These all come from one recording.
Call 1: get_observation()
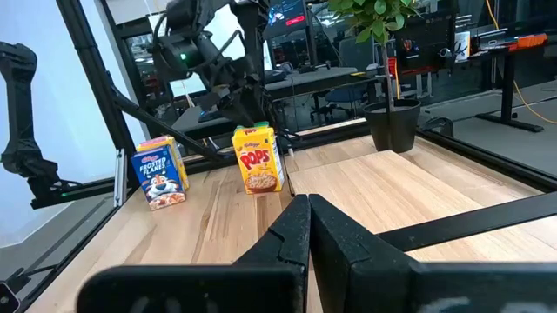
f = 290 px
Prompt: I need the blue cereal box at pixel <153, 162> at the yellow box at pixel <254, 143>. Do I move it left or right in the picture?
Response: Right.

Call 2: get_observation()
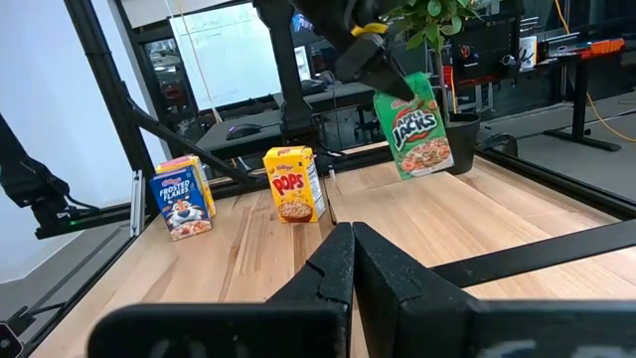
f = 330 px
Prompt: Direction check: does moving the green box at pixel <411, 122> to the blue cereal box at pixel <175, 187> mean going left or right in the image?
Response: Left.

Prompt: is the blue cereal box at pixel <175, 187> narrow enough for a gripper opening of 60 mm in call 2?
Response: No.

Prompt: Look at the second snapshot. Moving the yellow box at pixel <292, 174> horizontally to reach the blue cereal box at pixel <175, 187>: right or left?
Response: Left.

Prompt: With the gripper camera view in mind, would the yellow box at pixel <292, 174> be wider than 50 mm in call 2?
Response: Yes.

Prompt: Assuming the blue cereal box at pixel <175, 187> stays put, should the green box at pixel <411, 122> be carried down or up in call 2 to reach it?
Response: Down.

